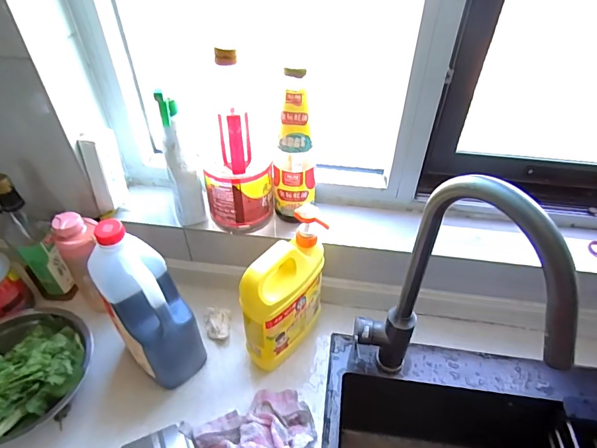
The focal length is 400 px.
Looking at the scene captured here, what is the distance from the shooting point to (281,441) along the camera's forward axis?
557 millimetres

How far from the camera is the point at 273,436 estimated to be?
0.56m

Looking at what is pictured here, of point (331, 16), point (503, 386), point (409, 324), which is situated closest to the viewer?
point (409, 324)

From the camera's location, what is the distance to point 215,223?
28.22 inches

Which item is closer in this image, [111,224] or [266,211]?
[111,224]

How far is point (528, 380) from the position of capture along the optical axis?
66.8 centimetres

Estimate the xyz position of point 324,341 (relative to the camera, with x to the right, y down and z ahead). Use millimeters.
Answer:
(45, 206, 703)

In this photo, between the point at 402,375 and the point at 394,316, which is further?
the point at 402,375

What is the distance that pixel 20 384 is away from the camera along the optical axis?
55.9 cm

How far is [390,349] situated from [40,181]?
65.3cm

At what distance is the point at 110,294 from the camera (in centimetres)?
53.4

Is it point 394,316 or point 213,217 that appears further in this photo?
point 213,217

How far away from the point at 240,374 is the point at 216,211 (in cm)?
27.1

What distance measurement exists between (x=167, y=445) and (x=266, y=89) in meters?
0.64

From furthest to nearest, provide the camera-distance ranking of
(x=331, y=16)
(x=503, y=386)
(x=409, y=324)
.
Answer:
(x=331, y=16) > (x=503, y=386) > (x=409, y=324)

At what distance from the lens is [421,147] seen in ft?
2.16

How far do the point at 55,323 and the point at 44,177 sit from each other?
9.68 inches

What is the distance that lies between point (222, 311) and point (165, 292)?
0.540ft

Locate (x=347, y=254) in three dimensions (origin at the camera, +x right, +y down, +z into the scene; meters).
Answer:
(0.103, 0.063, 0.839)

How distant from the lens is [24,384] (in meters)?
0.56

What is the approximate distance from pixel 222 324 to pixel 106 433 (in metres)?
0.23

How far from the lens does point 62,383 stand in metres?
0.56

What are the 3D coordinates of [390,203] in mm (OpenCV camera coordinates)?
(169, -38, 738)
